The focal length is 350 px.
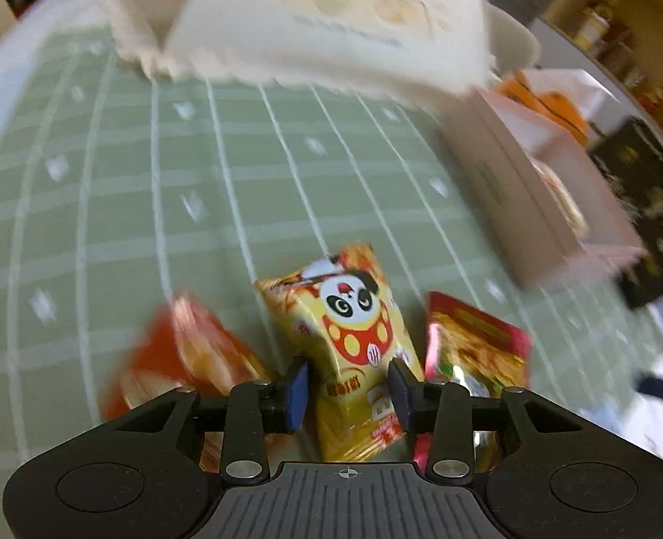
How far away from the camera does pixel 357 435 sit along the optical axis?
0.397 ft

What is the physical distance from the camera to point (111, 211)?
0.579ft

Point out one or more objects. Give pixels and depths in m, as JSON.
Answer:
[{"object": "yellow panda snack packet", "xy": [346, 320], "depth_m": 0.134}, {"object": "red foil packet", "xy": [477, 343], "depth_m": 0.194}, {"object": "orange-red packet", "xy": [181, 348], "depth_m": 0.145}]

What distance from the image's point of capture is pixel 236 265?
0.189 metres

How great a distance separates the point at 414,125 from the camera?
33.3 cm

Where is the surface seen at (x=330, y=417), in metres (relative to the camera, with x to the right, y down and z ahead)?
(-0.001, 0.055, 0.123)

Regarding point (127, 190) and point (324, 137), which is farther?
point (324, 137)

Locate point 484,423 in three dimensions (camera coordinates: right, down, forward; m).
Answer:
(0.043, 0.043, 0.085)

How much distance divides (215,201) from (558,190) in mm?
379

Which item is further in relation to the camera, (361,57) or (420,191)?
(361,57)

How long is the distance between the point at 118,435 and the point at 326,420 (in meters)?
0.080

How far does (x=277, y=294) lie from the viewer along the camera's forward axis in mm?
142

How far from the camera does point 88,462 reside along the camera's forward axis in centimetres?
5.2

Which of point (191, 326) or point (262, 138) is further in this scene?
point (262, 138)

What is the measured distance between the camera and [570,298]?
28.7 cm

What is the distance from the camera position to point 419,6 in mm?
296

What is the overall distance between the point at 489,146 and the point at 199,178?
9.79 inches

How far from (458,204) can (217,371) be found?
0.777ft
